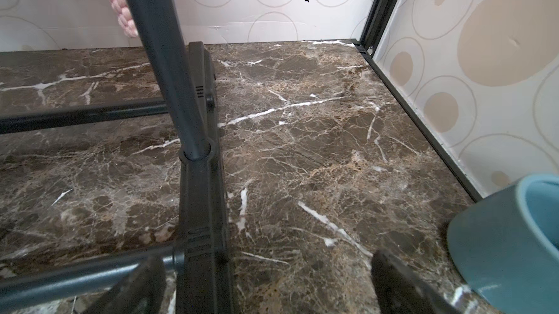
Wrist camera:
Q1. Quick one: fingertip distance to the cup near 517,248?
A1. 16.3 centimeters.

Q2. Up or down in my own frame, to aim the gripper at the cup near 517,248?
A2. Down.

